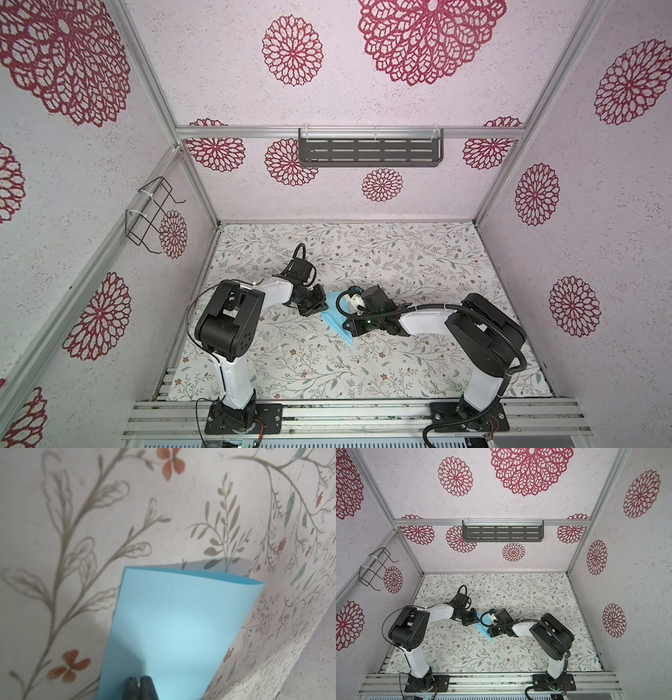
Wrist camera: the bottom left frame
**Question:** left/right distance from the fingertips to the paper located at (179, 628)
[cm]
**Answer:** right by 2.0cm

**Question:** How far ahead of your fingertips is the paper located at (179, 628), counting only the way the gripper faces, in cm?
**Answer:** 1.3cm

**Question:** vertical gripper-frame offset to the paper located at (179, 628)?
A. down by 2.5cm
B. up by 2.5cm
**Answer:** B

